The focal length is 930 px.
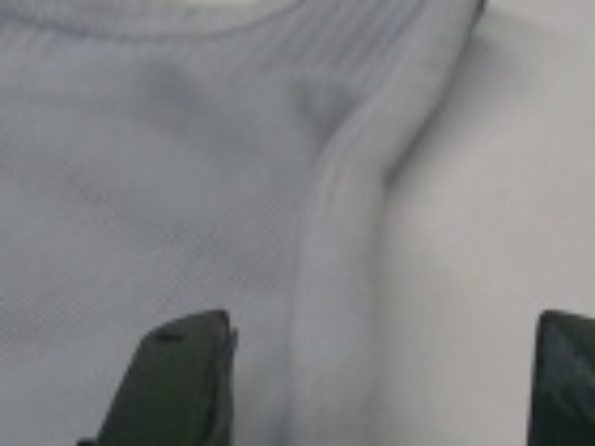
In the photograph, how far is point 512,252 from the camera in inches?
8.40

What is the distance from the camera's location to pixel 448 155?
9.40 inches

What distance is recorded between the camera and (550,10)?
0.959 ft

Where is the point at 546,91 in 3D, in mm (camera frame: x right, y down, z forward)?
(69, -36, 261)

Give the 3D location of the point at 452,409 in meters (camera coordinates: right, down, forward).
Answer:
(0.031, 0.037, 0.180)

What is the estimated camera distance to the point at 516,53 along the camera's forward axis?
0.275 metres

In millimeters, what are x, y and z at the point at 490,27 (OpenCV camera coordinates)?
(58, -58, 284)

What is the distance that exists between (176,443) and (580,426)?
1.55 inches

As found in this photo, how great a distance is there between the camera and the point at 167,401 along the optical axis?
7.9 cm

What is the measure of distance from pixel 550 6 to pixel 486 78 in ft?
0.157

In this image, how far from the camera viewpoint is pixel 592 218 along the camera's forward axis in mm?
223

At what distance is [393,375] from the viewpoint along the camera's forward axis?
0.186m

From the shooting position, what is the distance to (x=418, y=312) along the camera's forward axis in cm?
19.9

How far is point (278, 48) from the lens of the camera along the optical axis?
0.240 metres
